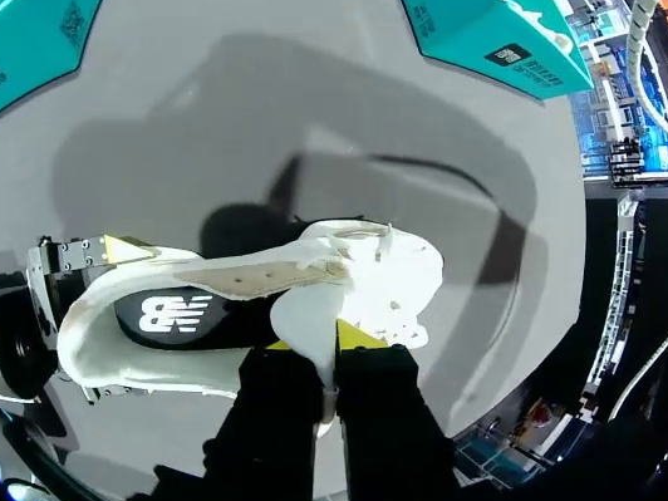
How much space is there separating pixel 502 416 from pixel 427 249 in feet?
9.16

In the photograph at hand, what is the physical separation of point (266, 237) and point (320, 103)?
0.435ft

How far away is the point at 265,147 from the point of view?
8.20 inches

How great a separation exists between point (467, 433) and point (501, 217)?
2227mm

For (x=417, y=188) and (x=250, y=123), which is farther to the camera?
(x=417, y=188)

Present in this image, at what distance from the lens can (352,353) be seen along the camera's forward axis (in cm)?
9.1

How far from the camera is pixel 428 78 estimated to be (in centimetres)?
25.8

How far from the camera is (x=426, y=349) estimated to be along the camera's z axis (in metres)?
0.30

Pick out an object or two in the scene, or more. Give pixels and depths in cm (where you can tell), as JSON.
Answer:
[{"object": "dark insole", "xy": [191, 319], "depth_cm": 16.7}, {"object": "pale tongue", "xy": [313, 314]}]

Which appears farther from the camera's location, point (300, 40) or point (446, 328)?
point (446, 328)

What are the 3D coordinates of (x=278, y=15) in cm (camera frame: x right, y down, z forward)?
(-5.7, -23.8, 18.9)

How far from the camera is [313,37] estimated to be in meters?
0.21

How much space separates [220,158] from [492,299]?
38.5 centimetres

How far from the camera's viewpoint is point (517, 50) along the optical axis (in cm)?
20.4

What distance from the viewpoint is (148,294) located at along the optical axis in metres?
0.15

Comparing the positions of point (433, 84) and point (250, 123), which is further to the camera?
point (433, 84)

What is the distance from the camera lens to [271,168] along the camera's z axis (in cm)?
21.3

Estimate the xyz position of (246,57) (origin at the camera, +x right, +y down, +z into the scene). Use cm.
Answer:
(-8.1, -17.6, 18.8)
